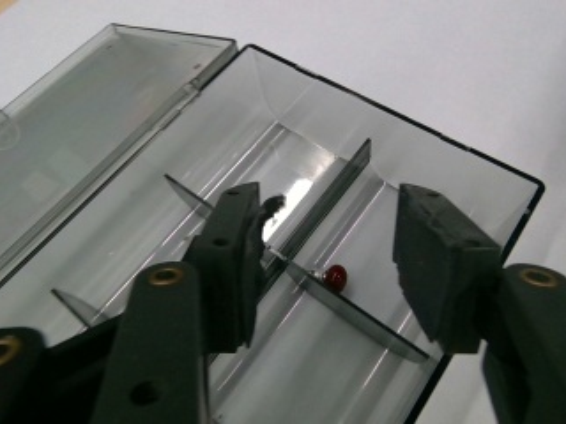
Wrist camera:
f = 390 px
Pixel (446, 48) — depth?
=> I'd estimate 20.6 cm.
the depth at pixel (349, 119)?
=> Maybe 15.2 cm.
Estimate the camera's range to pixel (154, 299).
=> About 6.6 cm from the camera.
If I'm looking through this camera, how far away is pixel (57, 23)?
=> Looks like 25.7 cm.
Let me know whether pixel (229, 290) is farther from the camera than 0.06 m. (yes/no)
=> yes
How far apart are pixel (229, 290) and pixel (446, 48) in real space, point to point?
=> approx 19.5 cm
